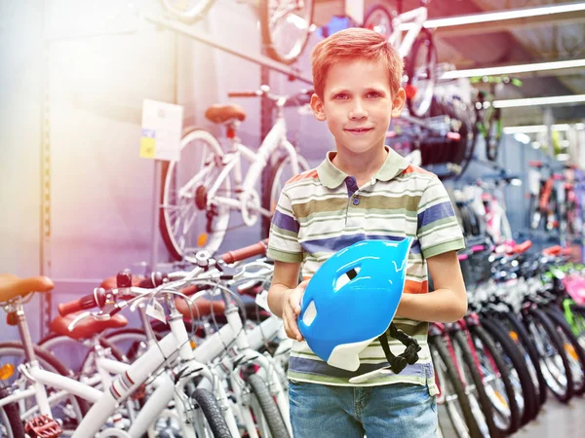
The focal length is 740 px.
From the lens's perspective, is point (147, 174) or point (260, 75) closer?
point (147, 174)

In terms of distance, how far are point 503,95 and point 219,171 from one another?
39.8 feet

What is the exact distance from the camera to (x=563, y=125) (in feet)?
56.3

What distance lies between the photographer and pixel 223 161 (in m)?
3.75

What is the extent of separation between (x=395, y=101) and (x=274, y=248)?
36cm

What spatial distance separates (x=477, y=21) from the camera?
945cm

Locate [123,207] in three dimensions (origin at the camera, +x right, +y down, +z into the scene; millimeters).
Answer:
(-851, -56, 3709)

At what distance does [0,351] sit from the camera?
2.64m

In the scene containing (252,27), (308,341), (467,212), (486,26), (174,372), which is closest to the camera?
(308,341)

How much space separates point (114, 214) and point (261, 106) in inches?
57.0

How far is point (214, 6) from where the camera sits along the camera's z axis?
423cm

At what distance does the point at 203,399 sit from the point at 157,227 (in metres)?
1.52

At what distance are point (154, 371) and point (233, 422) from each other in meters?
0.33

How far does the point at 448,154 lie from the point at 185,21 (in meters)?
3.84

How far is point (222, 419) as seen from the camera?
2096mm

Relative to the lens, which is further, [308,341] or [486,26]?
[486,26]

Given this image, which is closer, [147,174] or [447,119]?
[147,174]

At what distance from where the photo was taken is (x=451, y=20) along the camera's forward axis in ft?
28.0

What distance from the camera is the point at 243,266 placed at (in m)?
2.32

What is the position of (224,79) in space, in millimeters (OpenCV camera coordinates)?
(-402, -829, 4371)

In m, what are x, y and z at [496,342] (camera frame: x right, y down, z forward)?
(1.10, 0.67, 3.99)

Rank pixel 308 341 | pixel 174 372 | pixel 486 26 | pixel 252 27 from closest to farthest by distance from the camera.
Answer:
pixel 308 341 → pixel 174 372 → pixel 252 27 → pixel 486 26

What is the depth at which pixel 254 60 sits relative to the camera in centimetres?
368
